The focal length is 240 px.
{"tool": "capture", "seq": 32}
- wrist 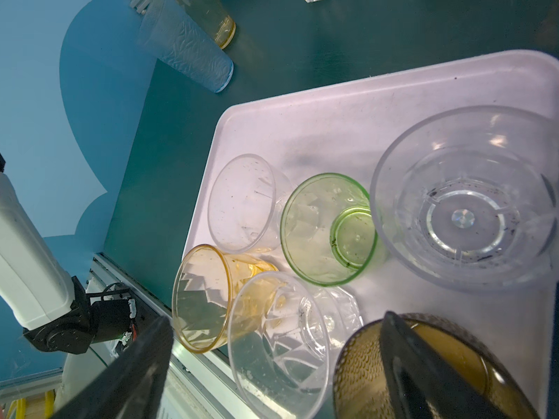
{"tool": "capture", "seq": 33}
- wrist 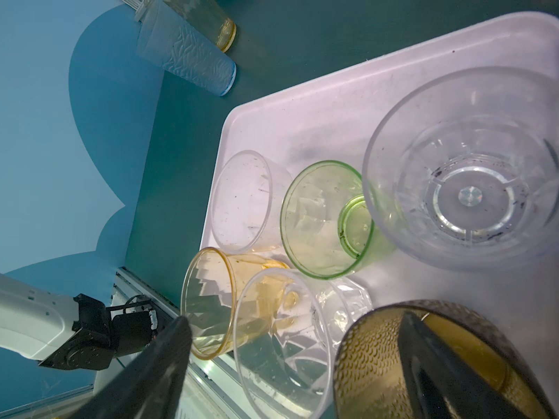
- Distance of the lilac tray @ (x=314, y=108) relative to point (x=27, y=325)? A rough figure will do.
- about 45 centimeters
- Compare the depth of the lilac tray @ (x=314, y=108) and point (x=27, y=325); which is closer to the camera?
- the lilac tray @ (x=314, y=108)
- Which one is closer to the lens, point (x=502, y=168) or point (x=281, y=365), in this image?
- point (x=502, y=168)
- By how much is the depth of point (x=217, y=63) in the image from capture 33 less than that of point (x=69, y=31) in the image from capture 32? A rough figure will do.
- 16 centimeters
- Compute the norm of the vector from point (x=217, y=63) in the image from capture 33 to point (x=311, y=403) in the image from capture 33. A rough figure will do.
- about 44 centimeters
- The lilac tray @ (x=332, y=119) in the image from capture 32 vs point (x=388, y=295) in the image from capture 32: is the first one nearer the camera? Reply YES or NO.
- NO
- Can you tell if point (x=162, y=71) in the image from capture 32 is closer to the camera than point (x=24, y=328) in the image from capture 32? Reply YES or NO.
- NO
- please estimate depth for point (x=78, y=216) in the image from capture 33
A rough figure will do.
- about 63 centimeters
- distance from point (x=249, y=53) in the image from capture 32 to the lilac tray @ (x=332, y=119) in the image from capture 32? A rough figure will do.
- about 23 centimeters
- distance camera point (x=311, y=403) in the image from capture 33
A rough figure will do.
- about 15 centimeters
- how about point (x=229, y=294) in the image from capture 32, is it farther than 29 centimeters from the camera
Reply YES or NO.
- NO
